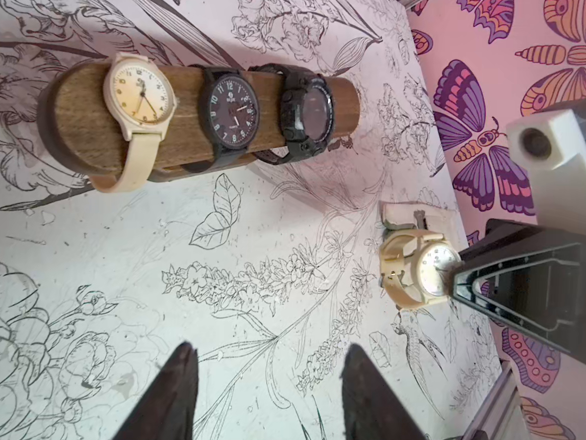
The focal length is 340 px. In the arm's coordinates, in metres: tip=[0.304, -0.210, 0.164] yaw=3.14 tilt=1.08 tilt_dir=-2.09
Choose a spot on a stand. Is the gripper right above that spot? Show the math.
Stand: at (83, 120)
Going straight down, the gripper lands at: (95, 345)
Gap right in the picture: about -0.047 m
Gap up in the picture: about 0.087 m
Picture right, in the arm's axes = (cos(yaw), sin(yaw)) = (cos(3.14), sin(3.14)) = (-1.000, 0.002)
Picture up, in the arm's axes = (-sin(yaw), cos(yaw)) = (-0.002, -1.000)
Move = gap right * picture right + gap up * picture up = -0.047 * (-1.000, 0.002) + 0.087 * (-0.002, -1.000) = (0.047, -0.087) m
Target = tip + move = (0.304, -0.210) + (0.047, -0.087) = (0.351, -0.297) m
Distance to move = sqrt(0.047^2 + (-0.087)^2) = 0.099 m
Lined up (within 0.02 m)? 0.099 >= 0.02, so no
